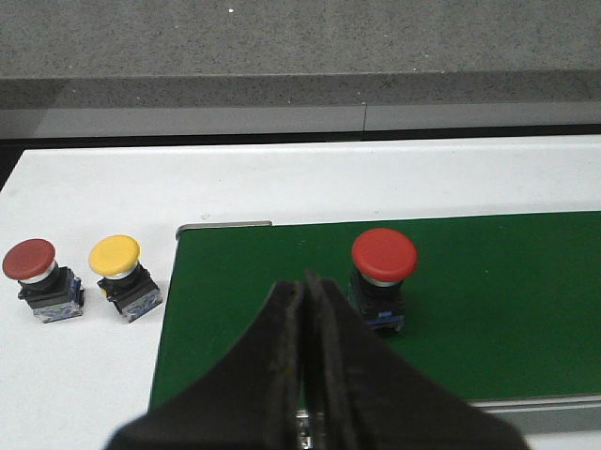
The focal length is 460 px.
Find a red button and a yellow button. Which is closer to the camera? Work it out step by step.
Red button: at (385, 255), depth ≈ 27.5 cm
Yellow button: at (114, 257), depth ≈ 35.8 cm
Depths: 27.5 < 35.8
Closer to the camera: red button
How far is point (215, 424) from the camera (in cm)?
5.7
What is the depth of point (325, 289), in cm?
10.5
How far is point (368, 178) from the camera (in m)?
0.518
